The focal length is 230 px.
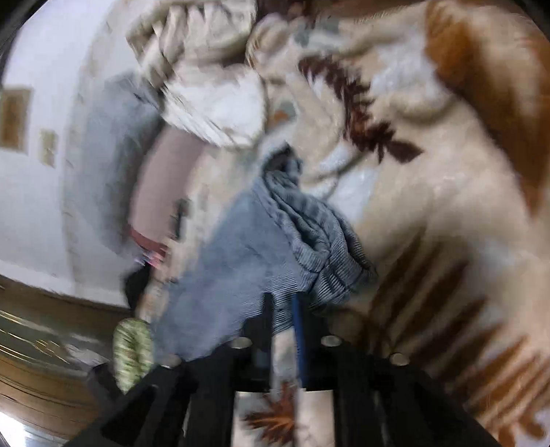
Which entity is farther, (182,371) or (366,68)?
(366,68)

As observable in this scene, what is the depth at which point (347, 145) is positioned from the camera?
0.460 ft

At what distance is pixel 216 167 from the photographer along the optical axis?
0.420 m

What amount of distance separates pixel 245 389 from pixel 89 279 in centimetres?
167.2

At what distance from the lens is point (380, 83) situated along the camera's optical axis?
13.6 cm

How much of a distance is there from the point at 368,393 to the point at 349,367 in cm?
1.3

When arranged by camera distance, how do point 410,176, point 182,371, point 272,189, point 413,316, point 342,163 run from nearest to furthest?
point 182,371
point 413,316
point 410,176
point 342,163
point 272,189

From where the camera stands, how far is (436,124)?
9.8cm

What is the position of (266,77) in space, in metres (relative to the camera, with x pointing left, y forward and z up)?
(0.015, 0.300, 0.231)

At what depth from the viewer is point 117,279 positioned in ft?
3.913

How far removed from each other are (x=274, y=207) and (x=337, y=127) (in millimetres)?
82

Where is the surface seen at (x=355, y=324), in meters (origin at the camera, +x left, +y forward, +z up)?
(-0.047, 0.116, -0.059)

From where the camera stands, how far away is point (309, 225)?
0.158m

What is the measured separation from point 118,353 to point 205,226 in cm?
67.6

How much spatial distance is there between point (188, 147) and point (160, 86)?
0.642 feet

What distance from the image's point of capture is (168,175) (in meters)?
0.597

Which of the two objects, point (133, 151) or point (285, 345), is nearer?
point (285, 345)

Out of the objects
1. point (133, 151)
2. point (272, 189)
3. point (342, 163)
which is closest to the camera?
point (342, 163)

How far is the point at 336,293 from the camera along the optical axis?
12.7 cm

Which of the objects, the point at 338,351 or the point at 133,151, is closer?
the point at 338,351

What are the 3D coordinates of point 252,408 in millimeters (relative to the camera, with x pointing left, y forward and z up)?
(25, 172, -189)

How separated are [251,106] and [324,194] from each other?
22.6 cm

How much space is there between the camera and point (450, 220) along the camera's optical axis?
8.7 centimetres
